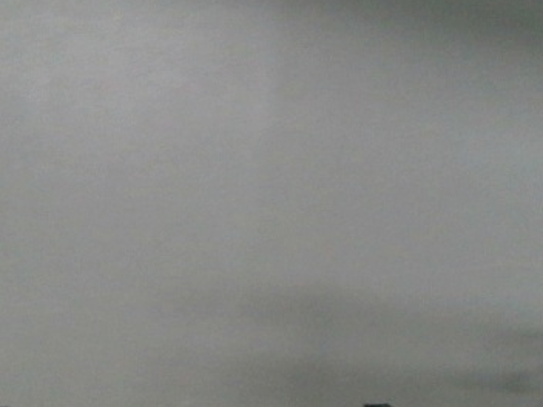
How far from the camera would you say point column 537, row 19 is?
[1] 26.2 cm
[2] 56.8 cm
[2] 56.8 cm
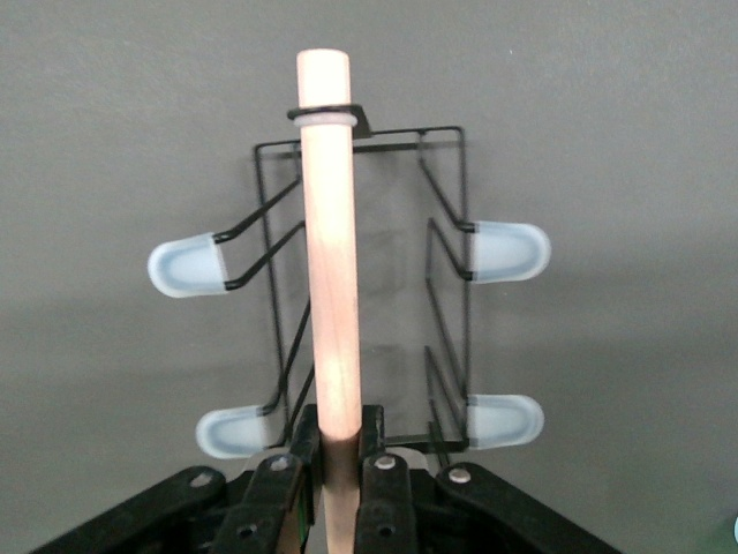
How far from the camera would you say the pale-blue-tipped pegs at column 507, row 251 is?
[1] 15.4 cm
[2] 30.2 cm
[1] 15.4 cm
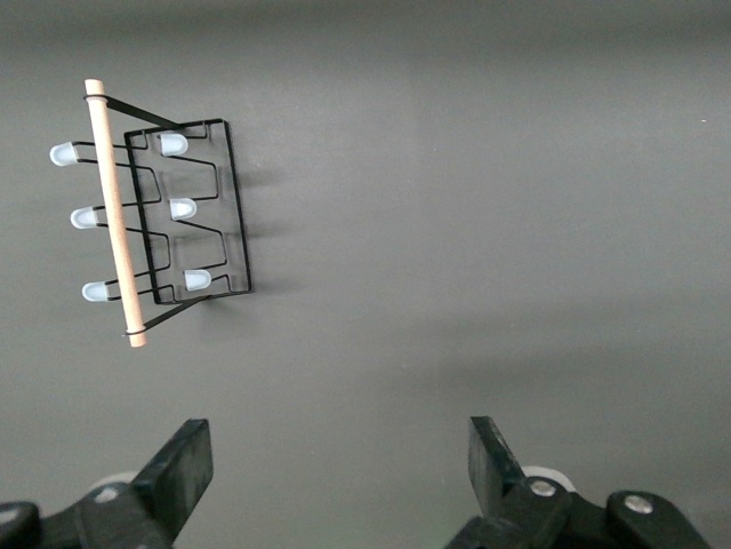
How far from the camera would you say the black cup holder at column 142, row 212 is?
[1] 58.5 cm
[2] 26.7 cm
[1] 58.5 cm
